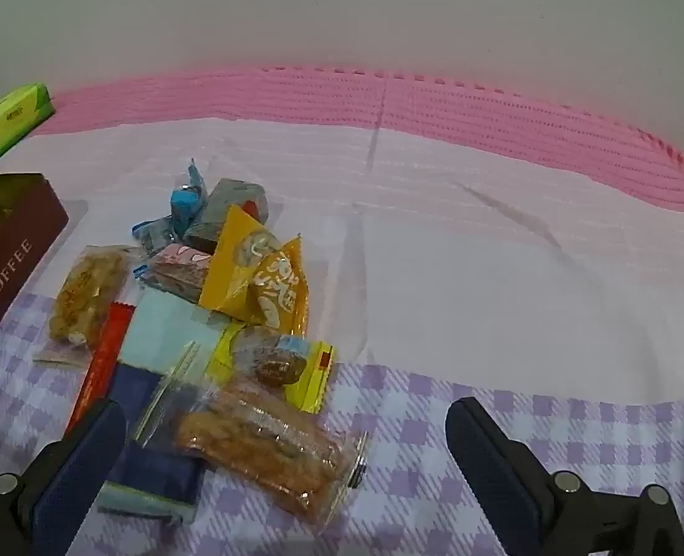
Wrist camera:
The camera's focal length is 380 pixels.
Tell me if pixel (467, 9) is nearer to the camera than 610 millimeters.
[A] No
[B] Yes
B
how far away is pixel (469, 15) from the camera in this shot
[A] 367 millimeters
[B] 194 millimeters
A
does pixel (20, 164) exceed 200 millimeters in distance from the camera
[A] No
[B] Yes
B
Now find how far pixel (469, 15) is from pixel (459, 105).
[A] 230 millimeters
[B] 123 millimeters
B
Distance of pixel (416, 65) from the lens?
[A] 821 millimeters
[B] 431 millimeters
B
how far pixel (467, 9) from pixel (64, 285)
[A] 699 millimeters
[B] 356 millimeters
[C] 499 millimeters
[D] 254 millimeters
C
